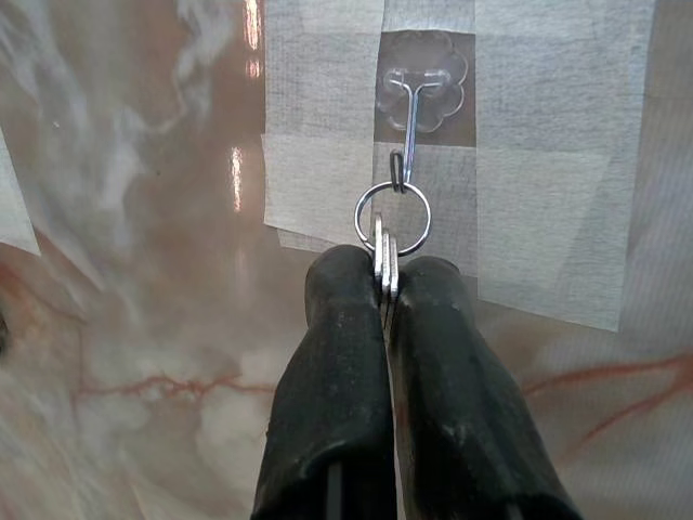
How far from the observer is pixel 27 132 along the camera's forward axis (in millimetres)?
169

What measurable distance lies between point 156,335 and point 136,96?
0.094 m

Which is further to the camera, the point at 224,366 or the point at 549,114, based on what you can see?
the point at 224,366

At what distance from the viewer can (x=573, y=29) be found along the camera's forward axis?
0.094 metres

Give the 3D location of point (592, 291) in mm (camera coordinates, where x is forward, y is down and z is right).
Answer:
(111, 8, 62)

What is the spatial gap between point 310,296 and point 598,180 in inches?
2.86

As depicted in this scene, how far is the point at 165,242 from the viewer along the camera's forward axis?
0.162m

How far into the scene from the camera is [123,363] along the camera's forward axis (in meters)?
0.197

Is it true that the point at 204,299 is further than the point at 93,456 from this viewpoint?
No

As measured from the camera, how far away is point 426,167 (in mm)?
116

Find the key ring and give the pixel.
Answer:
[392,217]

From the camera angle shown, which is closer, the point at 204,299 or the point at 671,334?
the point at 671,334

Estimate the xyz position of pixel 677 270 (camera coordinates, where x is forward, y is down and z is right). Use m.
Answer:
(0.103, 0.002, 0.078)

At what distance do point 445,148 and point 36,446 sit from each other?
0.949 feet

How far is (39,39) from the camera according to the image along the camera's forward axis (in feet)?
0.497

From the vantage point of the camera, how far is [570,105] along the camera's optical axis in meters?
0.099

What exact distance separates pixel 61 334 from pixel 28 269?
0.110ft

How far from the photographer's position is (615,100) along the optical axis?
0.314 feet
